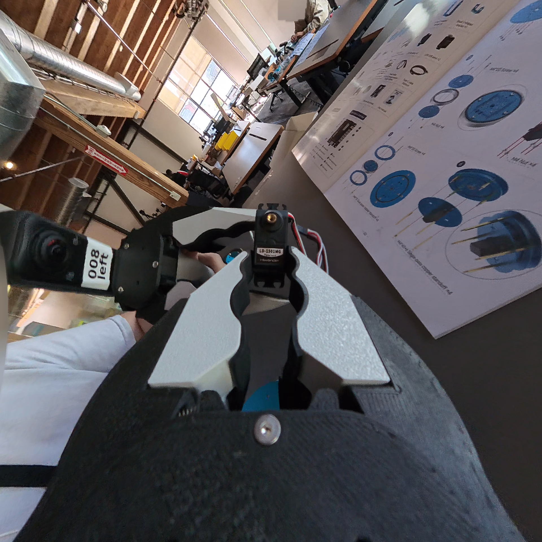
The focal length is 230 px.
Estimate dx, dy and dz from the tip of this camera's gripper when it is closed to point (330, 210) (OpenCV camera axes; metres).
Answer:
(0.070, -0.057, 0.110)

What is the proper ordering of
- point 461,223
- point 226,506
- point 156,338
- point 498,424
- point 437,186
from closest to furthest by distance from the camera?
point 226,506, point 156,338, point 498,424, point 461,223, point 437,186

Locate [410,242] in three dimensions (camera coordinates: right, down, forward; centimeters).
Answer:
(10.5, -2.1, 17.2)

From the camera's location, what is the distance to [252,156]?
2.316 metres

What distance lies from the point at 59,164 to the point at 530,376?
6.197 metres

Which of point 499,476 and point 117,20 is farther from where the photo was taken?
point 117,20

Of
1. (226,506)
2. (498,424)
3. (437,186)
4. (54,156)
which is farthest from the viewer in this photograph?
(54,156)

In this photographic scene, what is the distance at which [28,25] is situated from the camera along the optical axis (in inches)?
101.41

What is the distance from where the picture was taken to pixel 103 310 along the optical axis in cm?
284.1

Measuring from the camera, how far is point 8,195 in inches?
149.96

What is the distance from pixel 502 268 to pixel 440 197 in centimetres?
7.0

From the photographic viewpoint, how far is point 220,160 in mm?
3695

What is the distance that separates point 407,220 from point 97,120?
695.0 cm

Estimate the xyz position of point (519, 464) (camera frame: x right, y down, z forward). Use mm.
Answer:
(102, 79, 93)

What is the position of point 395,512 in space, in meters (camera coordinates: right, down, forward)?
(0.021, 0.042, 0.039)

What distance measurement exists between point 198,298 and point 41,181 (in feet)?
21.248

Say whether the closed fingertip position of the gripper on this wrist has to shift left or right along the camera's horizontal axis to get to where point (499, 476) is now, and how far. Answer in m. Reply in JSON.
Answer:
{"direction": "right", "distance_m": 0.097}

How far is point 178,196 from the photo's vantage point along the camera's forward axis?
3.182 meters

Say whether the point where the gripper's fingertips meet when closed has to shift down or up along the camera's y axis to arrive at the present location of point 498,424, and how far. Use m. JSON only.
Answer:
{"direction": "down", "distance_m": 0.082}

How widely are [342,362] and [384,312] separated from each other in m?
0.112

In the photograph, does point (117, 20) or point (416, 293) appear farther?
point (117, 20)

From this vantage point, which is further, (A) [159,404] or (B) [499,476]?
(B) [499,476]

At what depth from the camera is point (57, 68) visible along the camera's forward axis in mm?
2687

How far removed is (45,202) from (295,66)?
5.466 metres

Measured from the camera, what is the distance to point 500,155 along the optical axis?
15.2cm

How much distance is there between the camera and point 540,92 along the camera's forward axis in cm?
15.1

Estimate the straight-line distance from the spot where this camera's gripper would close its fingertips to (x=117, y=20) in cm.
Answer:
612.3
